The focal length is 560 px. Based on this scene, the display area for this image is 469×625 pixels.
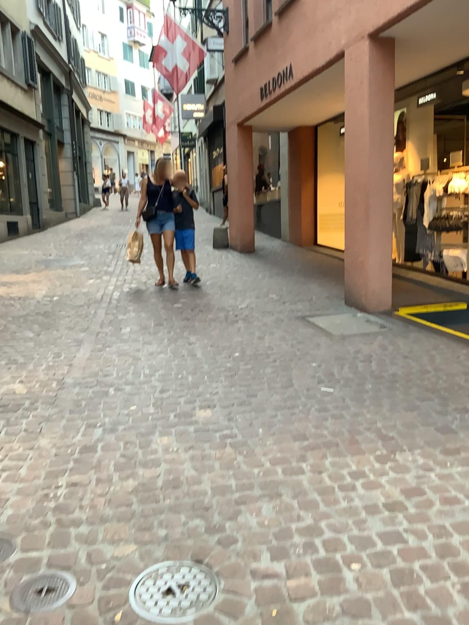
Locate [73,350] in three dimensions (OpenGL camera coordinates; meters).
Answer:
(-1.33, -0.32, -4.57)

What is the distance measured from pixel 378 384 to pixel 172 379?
1398 mm

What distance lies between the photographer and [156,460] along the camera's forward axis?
2.74 m

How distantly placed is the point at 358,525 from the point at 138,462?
1095 mm

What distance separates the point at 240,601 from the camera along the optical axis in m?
1.80

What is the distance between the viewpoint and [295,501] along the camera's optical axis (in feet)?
7.69

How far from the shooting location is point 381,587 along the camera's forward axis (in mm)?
1832

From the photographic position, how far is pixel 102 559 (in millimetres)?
2021

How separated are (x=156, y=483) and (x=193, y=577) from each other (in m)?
0.66

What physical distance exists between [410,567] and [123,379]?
2438 millimetres

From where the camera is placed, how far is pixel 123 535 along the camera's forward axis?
2152mm

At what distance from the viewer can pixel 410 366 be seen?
13.1 ft

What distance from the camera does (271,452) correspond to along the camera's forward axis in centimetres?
279

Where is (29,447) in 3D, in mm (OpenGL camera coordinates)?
(-1070, -703, -2898)

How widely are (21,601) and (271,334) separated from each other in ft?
11.0

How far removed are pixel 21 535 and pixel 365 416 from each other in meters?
1.89

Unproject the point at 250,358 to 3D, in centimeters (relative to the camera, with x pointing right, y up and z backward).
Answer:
(13, -36, -431)

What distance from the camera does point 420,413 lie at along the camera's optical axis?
318cm
